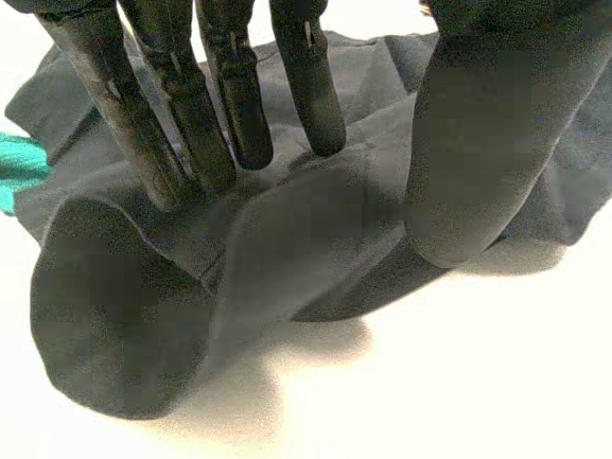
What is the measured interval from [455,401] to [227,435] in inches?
4.20

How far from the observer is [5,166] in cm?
35.8

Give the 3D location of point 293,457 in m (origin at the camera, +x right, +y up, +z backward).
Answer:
(-0.005, -0.097, -0.177)

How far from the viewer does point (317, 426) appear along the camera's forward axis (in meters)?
0.187

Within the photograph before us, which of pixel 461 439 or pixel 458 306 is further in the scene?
pixel 458 306

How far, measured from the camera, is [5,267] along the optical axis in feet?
0.863

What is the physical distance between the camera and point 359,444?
0.597ft

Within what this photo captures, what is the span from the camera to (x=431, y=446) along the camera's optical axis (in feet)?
0.599

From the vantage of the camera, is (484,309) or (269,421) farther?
(484,309)

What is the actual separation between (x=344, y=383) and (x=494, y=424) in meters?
0.070

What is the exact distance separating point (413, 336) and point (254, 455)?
100mm

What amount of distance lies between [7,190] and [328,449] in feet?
1.086

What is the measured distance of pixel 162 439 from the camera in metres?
0.178

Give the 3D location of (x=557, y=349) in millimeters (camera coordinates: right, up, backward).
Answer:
(132, -63, -221)

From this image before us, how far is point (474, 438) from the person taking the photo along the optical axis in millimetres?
186

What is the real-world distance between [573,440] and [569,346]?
0.052 metres

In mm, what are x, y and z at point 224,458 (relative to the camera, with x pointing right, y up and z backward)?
(-34, -96, -174)

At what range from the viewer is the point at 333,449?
180 millimetres

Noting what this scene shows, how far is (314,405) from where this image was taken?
0.636ft

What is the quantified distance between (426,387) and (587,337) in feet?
0.320

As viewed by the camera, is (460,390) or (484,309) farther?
(484,309)
